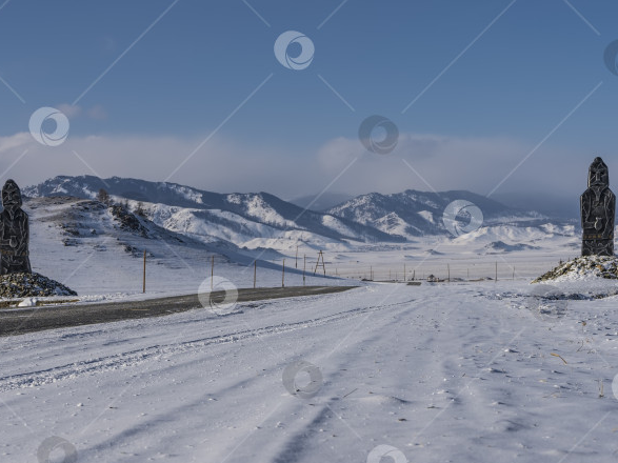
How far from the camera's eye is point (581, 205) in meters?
29.1

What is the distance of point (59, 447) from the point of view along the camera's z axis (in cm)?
370

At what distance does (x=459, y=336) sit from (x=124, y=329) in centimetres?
648

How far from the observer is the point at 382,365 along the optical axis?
6.73 m

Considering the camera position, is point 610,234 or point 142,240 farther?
point 142,240

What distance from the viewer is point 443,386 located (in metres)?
5.57

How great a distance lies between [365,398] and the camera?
5093mm

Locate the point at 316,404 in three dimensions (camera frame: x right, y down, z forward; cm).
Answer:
(6, 148, 486)

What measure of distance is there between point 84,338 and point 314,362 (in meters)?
4.92

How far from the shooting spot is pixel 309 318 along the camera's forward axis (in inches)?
537

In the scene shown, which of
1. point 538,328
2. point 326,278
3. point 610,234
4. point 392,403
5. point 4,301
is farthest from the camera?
point 326,278

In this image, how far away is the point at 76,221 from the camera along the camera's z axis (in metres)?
77.6

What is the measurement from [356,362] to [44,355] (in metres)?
4.44

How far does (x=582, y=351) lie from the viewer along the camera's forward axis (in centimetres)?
780

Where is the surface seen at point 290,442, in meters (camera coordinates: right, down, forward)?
(-0.13, 1.43, 3.83)

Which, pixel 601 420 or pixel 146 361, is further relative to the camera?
pixel 146 361

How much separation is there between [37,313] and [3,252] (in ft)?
51.4

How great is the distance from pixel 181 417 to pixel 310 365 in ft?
8.46

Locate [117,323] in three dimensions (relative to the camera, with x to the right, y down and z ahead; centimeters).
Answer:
(-430, 207, 1247)

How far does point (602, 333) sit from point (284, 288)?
25859mm

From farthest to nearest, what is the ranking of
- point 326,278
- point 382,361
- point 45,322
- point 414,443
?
1. point 326,278
2. point 45,322
3. point 382,361
4. point 414,443

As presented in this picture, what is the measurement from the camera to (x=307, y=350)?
8.08 meters

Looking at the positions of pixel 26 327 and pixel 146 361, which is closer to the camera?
pixel 146 361
